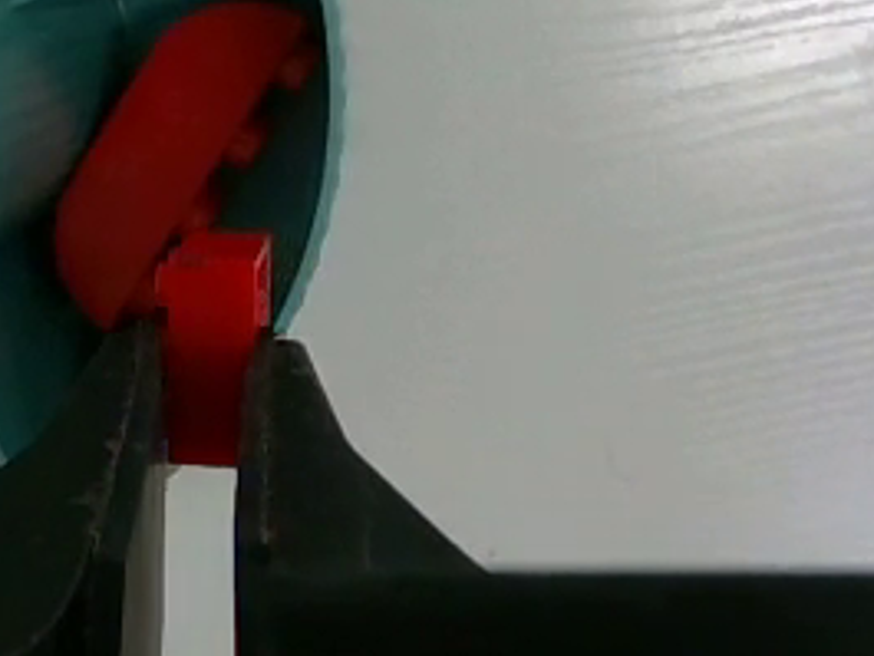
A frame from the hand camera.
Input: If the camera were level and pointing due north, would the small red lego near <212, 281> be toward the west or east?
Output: west
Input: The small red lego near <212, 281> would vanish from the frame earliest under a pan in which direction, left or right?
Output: right
